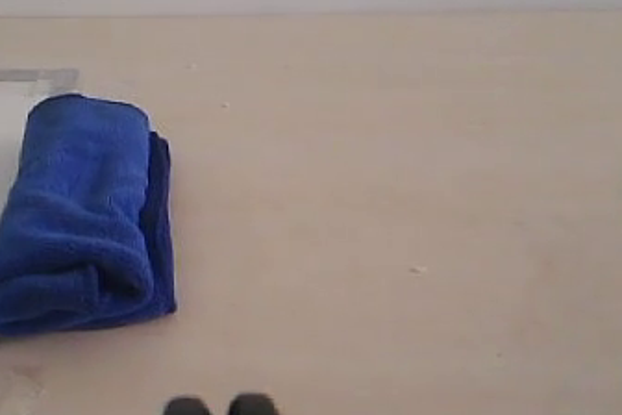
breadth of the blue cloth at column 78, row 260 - 8.1 cm
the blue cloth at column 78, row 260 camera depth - 38.0 cm
